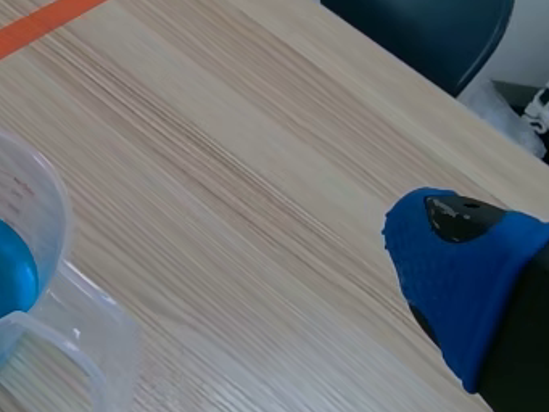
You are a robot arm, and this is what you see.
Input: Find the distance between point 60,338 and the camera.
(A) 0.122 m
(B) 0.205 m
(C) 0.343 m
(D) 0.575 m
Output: B
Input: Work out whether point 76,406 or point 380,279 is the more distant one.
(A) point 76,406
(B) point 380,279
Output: B
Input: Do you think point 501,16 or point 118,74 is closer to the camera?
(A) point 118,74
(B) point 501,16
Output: A
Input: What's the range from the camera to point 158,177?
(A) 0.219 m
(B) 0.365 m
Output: B
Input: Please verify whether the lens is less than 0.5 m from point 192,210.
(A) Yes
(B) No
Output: A
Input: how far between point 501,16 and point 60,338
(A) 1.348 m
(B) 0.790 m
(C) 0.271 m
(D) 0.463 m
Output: D
